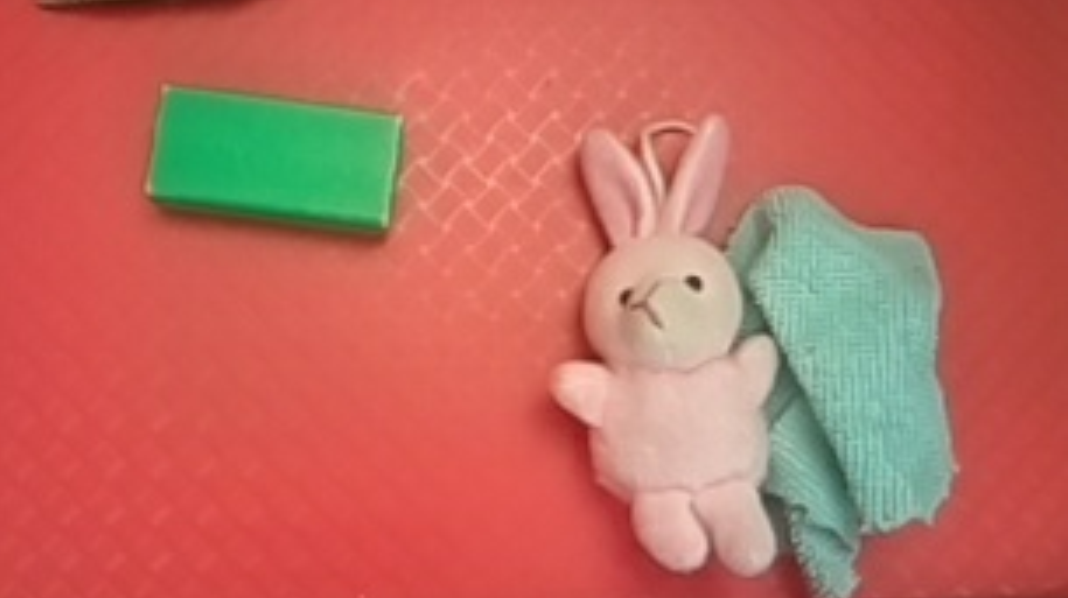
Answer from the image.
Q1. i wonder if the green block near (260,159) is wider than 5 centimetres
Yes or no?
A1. No.

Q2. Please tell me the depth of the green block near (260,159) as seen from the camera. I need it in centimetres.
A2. 29.6 centimetres.

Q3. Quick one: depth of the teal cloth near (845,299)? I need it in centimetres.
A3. 28.1 centimetres.

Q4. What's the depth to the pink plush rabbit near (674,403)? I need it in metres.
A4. 0.274 metres.

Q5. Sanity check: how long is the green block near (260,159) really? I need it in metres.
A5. 0.062 metres.

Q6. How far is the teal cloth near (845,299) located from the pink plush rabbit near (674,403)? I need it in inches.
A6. 2.0 inches.

